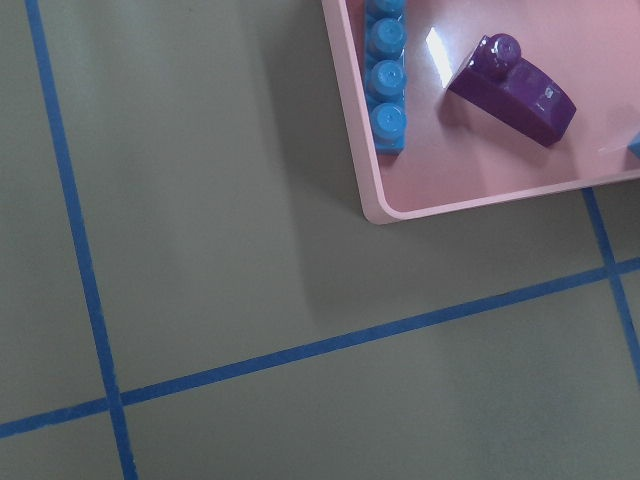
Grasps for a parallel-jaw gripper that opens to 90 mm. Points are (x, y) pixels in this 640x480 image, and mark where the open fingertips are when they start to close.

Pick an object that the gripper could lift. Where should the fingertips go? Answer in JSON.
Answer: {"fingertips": [[491, 118], [525, 55]]}

